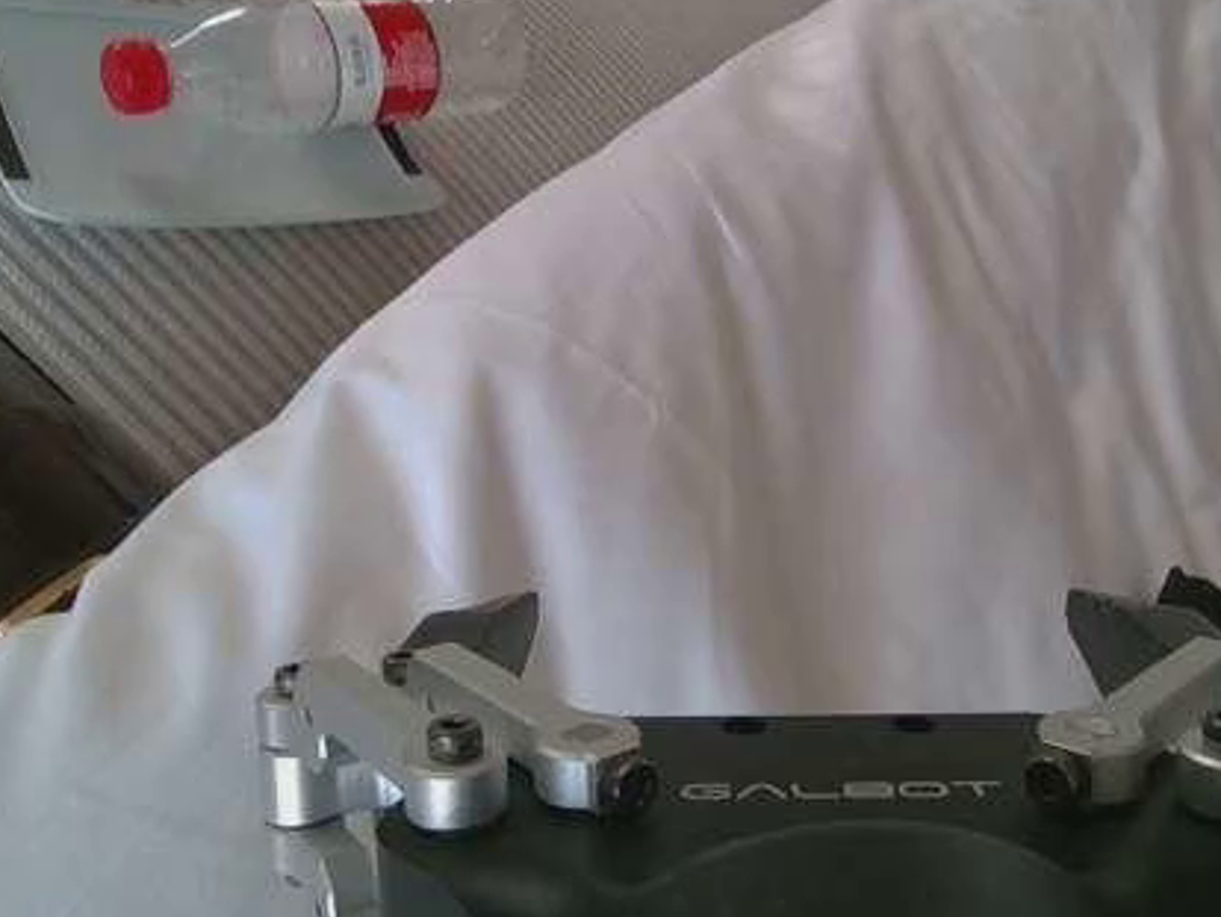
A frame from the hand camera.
Prompt: How wide do my fingers need to spread to hold the bottle? No need to be exact. Use a full sentence.
Response: The bottle is approximately 0.06 meters in width.

Prompt: Let me know the depth of the bottle. No need to be exact. Use a full sentence.
Response: The z-distance from the camera to the bottle is 0.55 meters.

Prompt: The bottle length? No need to be exact. Use a full sentence.
Response: Physically, the bottle is about 0.21 meters in length.

